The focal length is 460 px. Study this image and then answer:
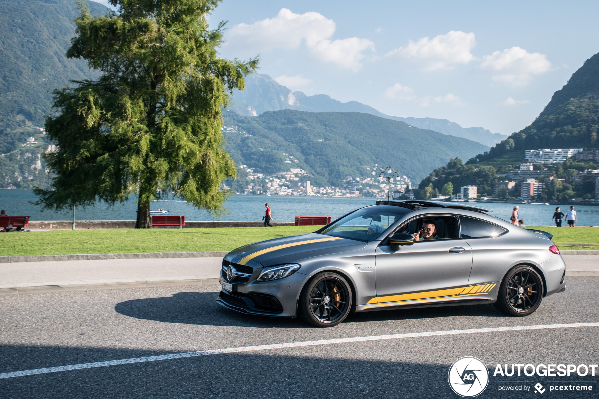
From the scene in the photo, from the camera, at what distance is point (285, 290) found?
5461 millimetres

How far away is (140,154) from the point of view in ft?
73.1

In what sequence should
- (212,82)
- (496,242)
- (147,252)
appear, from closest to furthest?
(496,242)
(147,252)
(212,82)

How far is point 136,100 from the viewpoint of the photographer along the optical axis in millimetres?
23703

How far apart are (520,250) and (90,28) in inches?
923

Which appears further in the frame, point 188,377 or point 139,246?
point 139,246

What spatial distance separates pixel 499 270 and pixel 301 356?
3406 millimetres

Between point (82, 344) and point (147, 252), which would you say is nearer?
point (82, 344)

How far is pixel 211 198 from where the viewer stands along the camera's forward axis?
84.5 feet

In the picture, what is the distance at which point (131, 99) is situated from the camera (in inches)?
934

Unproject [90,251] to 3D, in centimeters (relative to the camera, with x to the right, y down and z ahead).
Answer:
(-542, 136, 1203)

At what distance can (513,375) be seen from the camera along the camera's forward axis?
425 cm

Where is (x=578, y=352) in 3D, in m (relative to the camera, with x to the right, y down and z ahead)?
(2.95, 1.62, 4.90)

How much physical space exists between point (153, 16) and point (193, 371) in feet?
81.9

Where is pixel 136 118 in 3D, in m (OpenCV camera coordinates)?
(-8.19, -4.09, 23.30)

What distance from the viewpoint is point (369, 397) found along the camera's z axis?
3609 millimetres

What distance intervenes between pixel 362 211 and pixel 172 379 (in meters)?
3.92

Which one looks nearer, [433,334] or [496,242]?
[433,334]

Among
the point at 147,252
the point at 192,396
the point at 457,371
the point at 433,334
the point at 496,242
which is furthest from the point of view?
the point at 147,252

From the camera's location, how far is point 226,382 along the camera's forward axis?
3826mm

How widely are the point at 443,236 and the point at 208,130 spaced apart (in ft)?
65.6

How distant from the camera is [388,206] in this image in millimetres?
6883

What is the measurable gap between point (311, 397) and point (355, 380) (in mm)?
558
